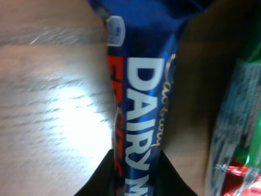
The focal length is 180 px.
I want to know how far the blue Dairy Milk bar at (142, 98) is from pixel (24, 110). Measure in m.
Approx. 0.067 metres
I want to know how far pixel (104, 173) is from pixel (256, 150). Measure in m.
Approx. 0.058 metres
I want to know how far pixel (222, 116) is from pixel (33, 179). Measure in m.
Approx. 0.115 metres
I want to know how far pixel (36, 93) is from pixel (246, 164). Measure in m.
Approx. 0.096 metres
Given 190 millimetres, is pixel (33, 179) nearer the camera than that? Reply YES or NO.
YES
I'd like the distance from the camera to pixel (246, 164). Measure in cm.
Approx. 6.7 centimetres
